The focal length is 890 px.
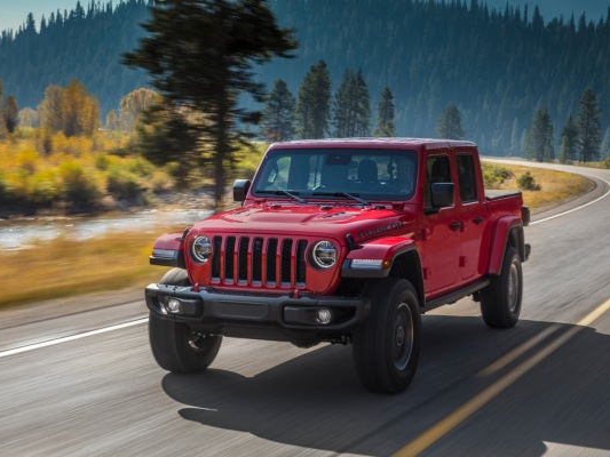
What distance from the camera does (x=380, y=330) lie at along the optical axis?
6.12m

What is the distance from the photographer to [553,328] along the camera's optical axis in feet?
30.7

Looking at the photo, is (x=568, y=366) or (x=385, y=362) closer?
(x=385, y=362)

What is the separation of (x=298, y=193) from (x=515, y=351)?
253 centimetres

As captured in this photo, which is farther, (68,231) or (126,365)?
(68,231)

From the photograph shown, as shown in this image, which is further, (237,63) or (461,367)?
(237,63)

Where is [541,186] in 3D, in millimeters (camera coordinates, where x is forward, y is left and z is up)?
(56567, -15021, 2649)

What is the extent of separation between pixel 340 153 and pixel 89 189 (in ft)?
108

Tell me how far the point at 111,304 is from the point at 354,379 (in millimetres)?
4409

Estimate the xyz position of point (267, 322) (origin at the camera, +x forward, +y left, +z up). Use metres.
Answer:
(6.06, 0.26, -0.64)

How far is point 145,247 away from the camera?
1700 centimetres

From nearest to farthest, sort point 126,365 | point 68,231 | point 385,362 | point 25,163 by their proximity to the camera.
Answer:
point 385,362, point 126,365, point 68,231, point 25,163

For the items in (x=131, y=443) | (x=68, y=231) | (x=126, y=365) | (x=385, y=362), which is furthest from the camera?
(x=68, y=231)

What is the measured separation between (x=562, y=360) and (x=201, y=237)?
345 centimetres

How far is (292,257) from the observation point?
242 inches

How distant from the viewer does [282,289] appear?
6187 mm

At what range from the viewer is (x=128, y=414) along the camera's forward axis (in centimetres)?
586

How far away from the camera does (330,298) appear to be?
606 cm

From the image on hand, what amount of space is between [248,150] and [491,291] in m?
8.44

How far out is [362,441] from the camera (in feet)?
17.6

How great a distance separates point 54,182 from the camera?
39.4 metres

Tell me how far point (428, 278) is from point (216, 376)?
1.92 meters

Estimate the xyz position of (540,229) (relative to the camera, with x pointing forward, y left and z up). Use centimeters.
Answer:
(2257, -596, -1)
